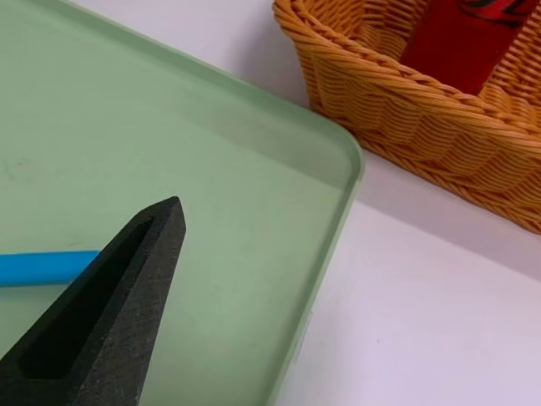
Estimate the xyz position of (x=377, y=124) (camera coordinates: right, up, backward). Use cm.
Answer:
(6.8, 4.9, -33.6)

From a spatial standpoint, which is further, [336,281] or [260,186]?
[260,186]

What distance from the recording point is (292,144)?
0.35 m

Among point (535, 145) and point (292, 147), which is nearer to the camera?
point (535, 145)

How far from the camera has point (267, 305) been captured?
0.28 m

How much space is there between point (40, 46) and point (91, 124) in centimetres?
7.1

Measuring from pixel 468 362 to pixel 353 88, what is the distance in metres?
0.17

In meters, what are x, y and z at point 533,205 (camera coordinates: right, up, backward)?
(0.168, -0.001, -0.326)

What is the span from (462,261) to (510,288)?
0.03m

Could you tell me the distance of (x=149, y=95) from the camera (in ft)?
1.16

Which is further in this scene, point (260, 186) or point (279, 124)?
point (279, 124)

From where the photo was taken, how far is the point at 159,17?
40.4 centimetres

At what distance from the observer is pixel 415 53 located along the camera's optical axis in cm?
33.5

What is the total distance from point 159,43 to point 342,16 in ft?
0.43

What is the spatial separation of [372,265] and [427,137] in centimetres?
8.4

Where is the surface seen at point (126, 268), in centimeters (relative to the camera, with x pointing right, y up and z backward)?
(-2.4, -1.1, -9.6)

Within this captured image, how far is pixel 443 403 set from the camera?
0.861ft

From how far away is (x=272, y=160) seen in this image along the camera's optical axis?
339 millimetres

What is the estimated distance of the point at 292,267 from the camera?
29.4cm

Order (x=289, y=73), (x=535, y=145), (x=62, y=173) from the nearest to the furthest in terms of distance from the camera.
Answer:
(x=535, y=145)
(x=62, y=173)
(x=289, y=73)

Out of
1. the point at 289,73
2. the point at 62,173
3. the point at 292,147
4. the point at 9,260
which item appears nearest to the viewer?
the point at 9,260

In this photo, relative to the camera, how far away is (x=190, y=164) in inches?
12.78

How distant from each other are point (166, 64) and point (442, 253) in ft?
0.71
